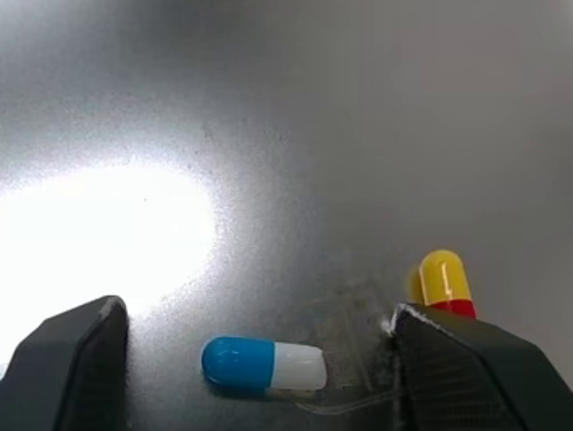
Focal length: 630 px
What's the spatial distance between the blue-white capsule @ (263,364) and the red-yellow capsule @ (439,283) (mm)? 33 millimeters
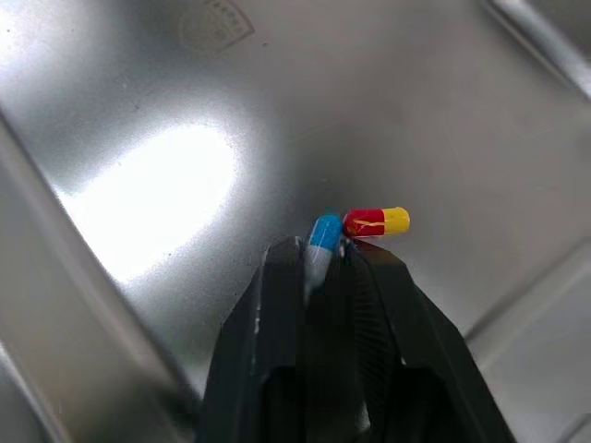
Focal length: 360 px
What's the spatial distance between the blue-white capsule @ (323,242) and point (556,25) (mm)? 128 millimeters
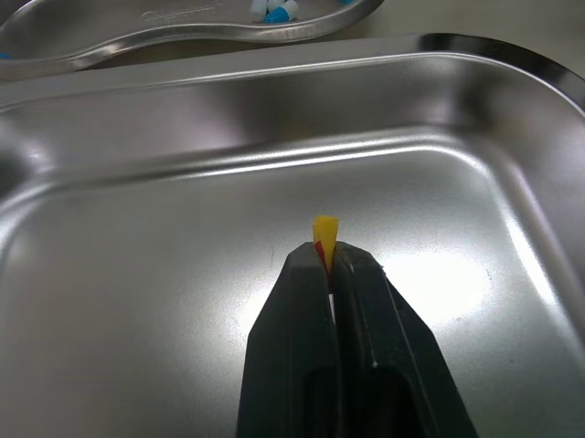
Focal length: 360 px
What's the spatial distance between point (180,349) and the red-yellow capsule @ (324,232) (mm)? 55 millimeters
